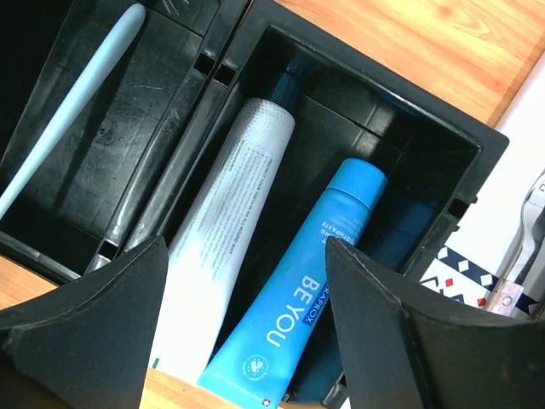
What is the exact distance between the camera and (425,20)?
0.734 ft

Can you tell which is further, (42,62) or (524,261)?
(524,261)

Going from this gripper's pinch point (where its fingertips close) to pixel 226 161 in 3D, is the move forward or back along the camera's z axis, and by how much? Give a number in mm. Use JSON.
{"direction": "forward", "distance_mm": 41}

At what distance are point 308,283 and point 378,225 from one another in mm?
53

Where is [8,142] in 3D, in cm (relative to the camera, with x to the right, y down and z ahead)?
(-16.4, -3.8, 21.3)

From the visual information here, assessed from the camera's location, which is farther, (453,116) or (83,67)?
(83,67)

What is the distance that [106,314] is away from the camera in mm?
83

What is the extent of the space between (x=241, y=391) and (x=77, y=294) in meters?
0.14

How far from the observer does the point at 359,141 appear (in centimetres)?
22.9

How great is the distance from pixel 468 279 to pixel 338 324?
15.4 cm

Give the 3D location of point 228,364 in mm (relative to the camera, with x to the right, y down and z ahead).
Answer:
(-24, 85, 192)

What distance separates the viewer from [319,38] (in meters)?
0.15

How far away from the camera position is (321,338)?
0.20 metres

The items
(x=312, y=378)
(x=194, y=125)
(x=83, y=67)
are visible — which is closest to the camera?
(x=194, y=125)

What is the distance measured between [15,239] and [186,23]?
6.19 inches

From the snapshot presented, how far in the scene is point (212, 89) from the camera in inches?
5.81

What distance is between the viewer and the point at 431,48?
0.742 ft

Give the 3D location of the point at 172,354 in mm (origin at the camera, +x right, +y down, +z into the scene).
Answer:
(-53, 79, 188)

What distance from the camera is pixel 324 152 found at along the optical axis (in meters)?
0.23

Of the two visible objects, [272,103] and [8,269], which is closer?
[272,103]

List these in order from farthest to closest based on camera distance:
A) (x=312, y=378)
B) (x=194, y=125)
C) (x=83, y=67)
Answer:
(x=83, y=67) → (x=312, y=378) → (x=194, y=125)

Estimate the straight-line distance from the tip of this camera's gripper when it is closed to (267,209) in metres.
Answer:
0.09

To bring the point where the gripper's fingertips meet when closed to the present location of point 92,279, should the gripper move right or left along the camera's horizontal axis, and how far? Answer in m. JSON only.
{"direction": "left", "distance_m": 0.032}

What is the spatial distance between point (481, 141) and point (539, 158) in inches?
4.11

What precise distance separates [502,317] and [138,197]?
131mm

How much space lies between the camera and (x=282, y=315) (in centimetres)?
19.4

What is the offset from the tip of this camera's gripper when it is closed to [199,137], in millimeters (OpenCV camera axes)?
(-14, -45, 1)
